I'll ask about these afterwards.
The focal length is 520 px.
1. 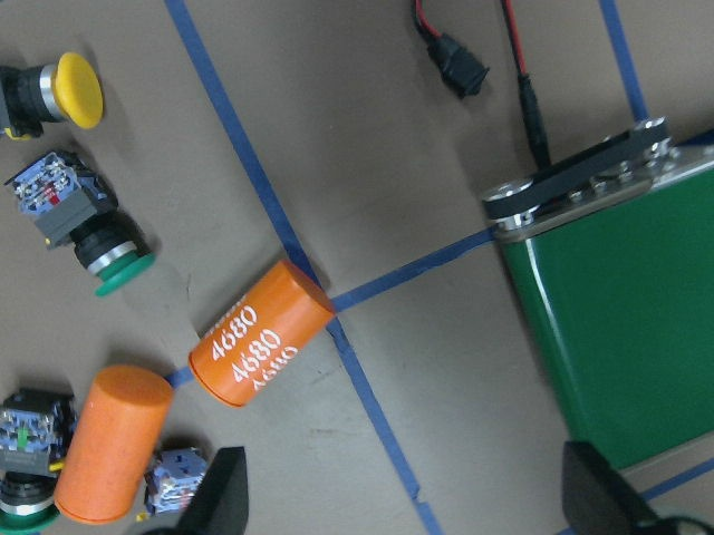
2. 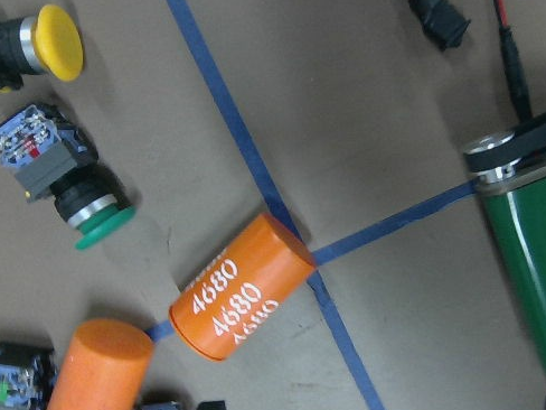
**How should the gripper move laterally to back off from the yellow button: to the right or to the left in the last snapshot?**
right

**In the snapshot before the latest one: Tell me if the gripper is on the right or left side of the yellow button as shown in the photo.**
right

